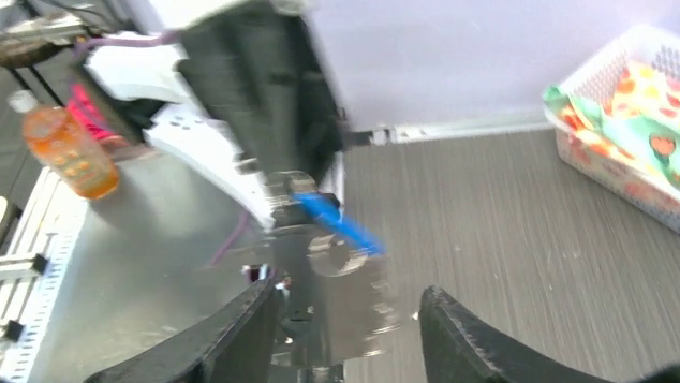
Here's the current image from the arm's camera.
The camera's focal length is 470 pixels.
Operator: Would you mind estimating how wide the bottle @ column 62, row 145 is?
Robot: roughly 8.5 cm
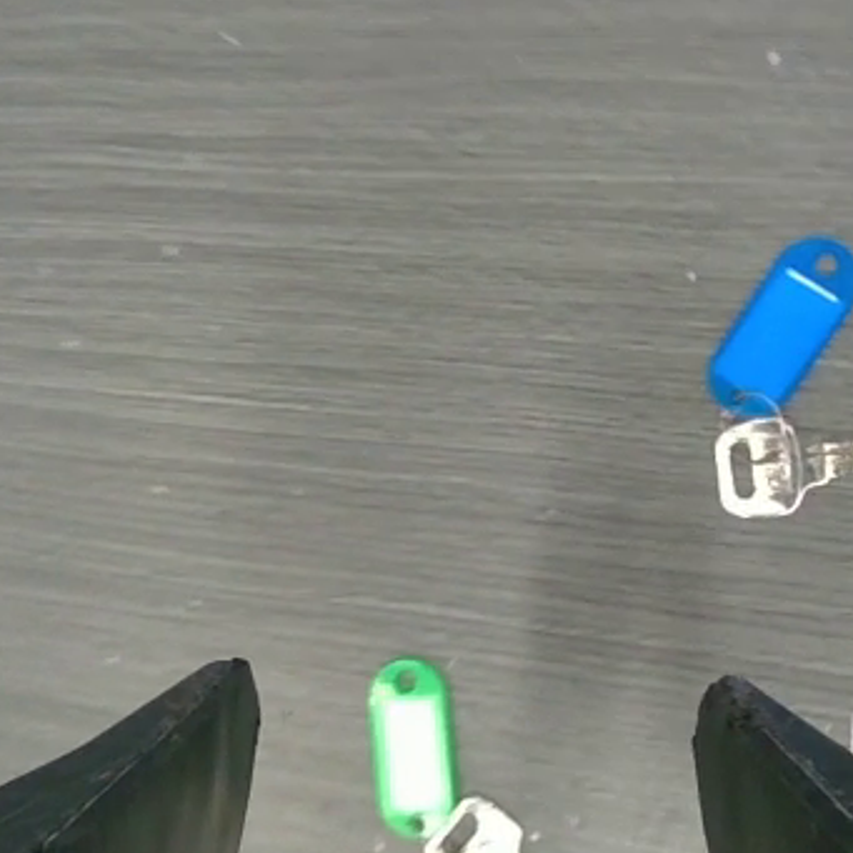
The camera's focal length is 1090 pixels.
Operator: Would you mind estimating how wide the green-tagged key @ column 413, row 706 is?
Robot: roughly 2.2 cm
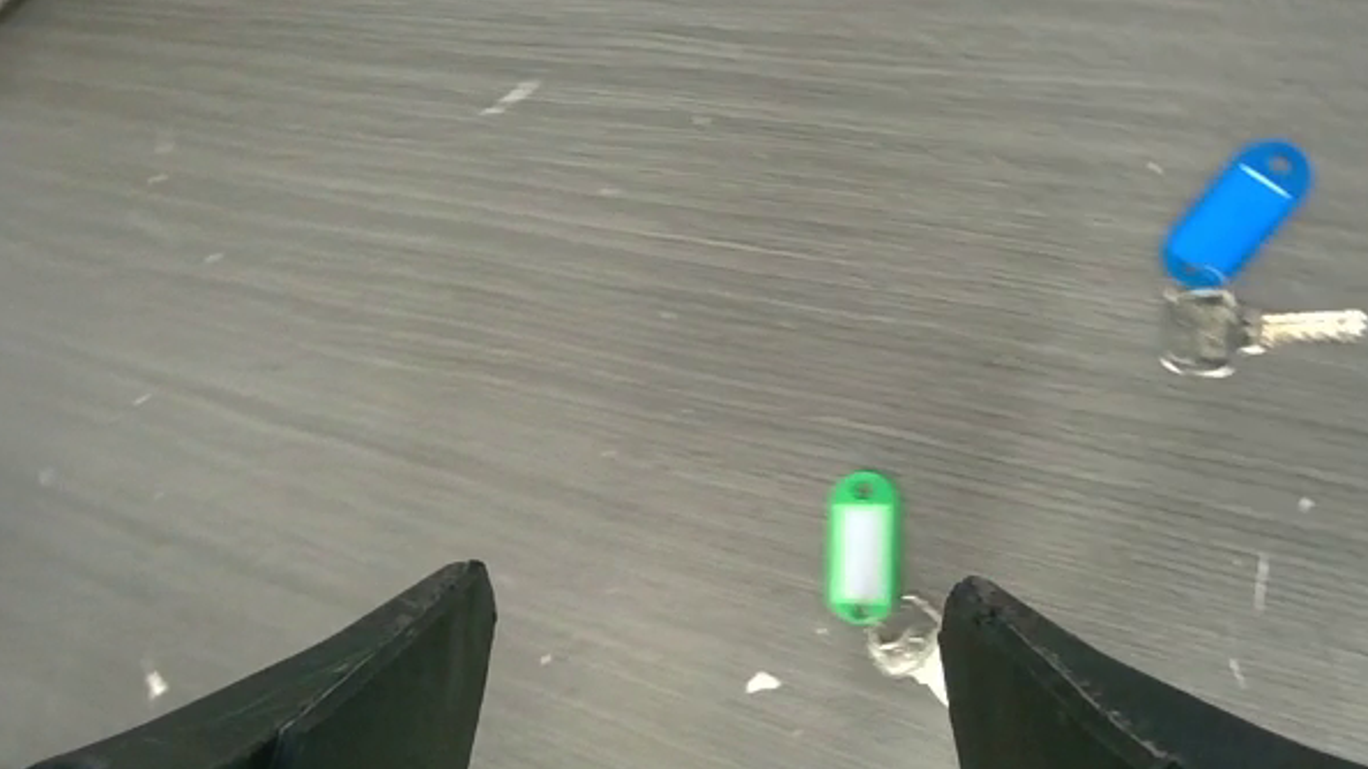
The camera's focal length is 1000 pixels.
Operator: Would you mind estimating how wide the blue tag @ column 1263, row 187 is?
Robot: roughly 2.2 cm
